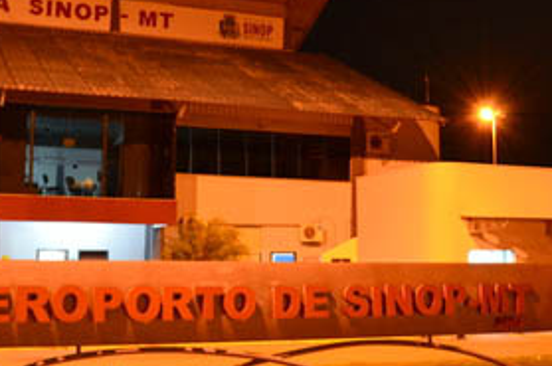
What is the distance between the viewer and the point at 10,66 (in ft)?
95.3

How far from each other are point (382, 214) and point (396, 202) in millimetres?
1125

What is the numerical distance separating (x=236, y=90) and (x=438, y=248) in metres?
8.17

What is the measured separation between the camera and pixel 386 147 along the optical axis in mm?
35216

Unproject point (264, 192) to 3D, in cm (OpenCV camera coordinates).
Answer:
(-40, 33, 3261)

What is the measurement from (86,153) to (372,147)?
10167 mm

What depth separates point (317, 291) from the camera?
1402cm

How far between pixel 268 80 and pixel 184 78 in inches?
129

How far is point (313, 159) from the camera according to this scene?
34017 mm

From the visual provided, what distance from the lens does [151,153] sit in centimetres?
3037

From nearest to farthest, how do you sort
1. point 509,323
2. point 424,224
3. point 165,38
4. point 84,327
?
point 84,327
point 509,323
point 424,224
point 165,38

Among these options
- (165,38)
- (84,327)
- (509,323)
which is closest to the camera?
(84,327)

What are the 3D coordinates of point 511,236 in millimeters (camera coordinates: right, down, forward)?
(7124, 1612, 29389)

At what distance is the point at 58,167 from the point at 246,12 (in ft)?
33.0

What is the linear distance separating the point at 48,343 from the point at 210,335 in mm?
2188

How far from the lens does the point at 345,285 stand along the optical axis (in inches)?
560

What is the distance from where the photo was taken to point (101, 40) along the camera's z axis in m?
34.5

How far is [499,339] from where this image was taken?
24984mm

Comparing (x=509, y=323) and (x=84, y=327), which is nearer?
(x=84, y=327)

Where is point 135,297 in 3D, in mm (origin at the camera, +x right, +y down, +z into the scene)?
(-1861, 1518, 12900)

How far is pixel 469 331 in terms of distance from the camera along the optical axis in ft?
49.0

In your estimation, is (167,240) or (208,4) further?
(208,4)

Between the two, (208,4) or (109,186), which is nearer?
(109,186)
